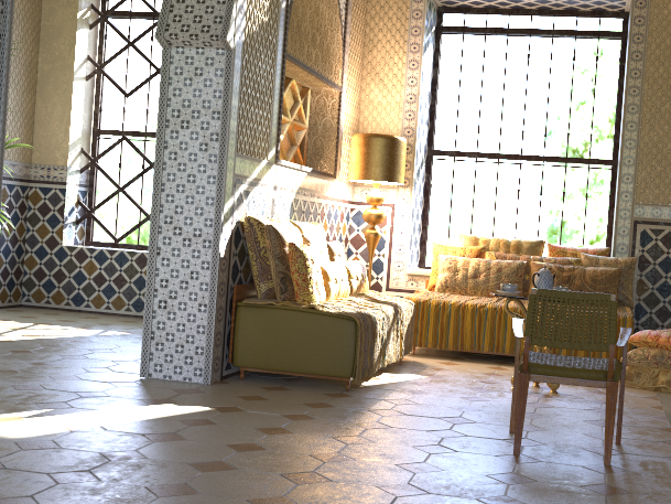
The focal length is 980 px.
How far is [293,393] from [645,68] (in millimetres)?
7053

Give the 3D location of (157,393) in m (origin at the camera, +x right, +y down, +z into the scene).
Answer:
(-1.53, 1.22, 8.55)

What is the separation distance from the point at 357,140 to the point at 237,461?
7143mm

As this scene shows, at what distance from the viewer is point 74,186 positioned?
15.3 meters

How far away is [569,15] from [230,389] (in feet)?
27.0

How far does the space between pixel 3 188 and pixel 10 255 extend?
1022mm

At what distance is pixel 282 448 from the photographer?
6737 mm

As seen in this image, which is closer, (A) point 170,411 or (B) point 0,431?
(B) point 0,431

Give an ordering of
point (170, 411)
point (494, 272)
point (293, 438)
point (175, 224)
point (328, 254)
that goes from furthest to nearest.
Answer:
point (494, 272) > point (328, 254) > point (175, 224) > point (170, 411) > point (293, 438)

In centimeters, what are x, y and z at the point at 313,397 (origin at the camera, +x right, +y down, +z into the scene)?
(-19, 131, 881)

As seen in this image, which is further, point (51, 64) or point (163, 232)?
point (51, 64)

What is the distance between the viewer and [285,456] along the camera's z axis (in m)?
6.51

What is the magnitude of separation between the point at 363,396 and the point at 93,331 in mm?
4991

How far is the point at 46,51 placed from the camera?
15154 millimetres

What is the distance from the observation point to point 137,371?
9703 mm

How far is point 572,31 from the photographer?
14.0 metres

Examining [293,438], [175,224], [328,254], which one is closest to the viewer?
[293,438]

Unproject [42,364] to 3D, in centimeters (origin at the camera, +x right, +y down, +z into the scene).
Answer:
(-285, 110, 977)

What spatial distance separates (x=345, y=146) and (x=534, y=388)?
4.68m

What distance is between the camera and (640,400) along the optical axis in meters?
9.79

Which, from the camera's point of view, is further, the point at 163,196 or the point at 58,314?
the point at 58,314

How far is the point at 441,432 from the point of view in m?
7.58

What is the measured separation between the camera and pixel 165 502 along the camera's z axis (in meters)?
5.29
